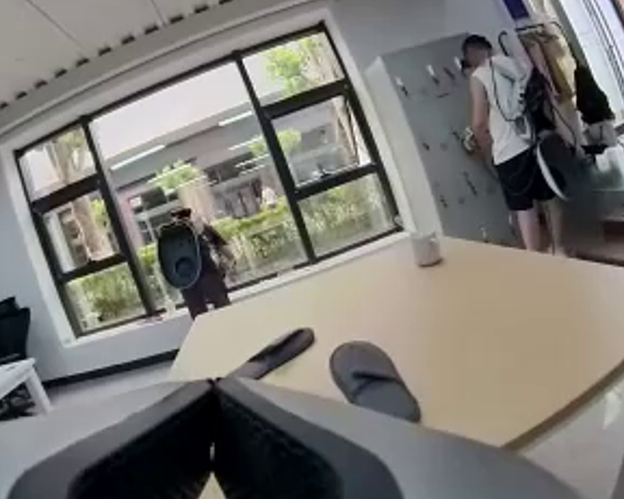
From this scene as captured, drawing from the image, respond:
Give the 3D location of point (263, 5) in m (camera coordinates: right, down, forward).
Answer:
(-0.304, -2.042, 2.306)

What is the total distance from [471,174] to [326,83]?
1498 mm

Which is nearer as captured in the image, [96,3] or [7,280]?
[96,3]

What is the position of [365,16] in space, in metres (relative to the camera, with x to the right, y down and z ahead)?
(0.584, -2.059, 2.599)

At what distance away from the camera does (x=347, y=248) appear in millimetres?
3154

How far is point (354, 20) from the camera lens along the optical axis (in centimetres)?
258.9

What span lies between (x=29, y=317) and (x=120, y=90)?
2183mm

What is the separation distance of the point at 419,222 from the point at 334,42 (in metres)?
1.79

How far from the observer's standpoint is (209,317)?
114.2cm

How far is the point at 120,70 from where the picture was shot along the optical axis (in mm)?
2167

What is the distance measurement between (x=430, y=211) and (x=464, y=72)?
44.18 inches

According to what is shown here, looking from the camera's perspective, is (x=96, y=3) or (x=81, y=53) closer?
(x=96, y=3)

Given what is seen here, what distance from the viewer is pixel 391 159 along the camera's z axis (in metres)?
2.87

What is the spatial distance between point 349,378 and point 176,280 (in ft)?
5.57

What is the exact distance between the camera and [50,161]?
2.45 meters

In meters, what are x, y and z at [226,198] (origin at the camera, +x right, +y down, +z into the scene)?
(-0.769, -0.465, 2.876)

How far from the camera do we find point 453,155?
244.0cm

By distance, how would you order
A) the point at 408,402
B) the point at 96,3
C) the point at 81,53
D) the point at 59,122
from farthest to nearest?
1. the point at 59,122
2. the point at 81,53
3. the point at 96,3
4. the point at 408,402

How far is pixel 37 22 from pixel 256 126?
6.517ft

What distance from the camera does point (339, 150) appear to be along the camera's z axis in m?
3.02

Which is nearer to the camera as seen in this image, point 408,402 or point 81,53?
point 408,402

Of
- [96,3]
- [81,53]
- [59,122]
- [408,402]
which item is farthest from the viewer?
[59,122]

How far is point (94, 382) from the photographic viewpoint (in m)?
2.44
